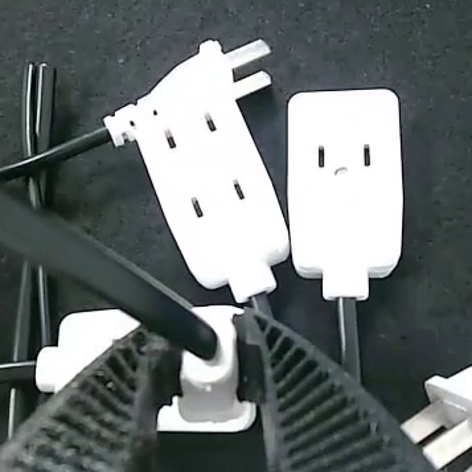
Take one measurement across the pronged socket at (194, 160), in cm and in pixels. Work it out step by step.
Real size ≈ 6.6 cm
Opposite edges: (184, 61), (208, 289)
Size in the image = √((208 - 184)² + (289 - 61)²) = 229 px
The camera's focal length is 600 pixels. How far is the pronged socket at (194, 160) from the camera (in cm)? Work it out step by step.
Depth = focal length × real size / size in the image = 600 × 6.6 / 229 = 17.3 cm
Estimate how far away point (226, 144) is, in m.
0.160
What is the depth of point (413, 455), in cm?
9.0
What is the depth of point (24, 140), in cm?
18.2
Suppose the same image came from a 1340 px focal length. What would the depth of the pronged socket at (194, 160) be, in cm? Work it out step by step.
Depth = focal length × real size / size in the image = 1340 × 6.6 / 229 = 38.6 cm
